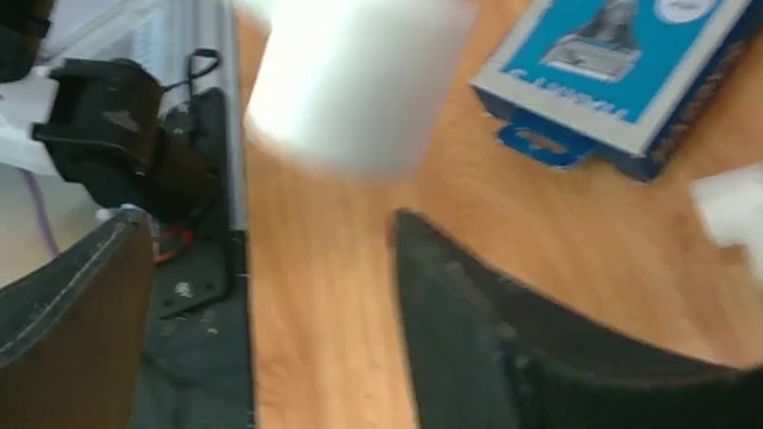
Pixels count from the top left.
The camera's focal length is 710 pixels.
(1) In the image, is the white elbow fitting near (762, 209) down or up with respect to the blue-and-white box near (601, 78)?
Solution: Down
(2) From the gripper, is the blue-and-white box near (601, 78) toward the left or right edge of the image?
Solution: Right
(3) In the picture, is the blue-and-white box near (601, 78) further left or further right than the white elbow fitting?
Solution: Left
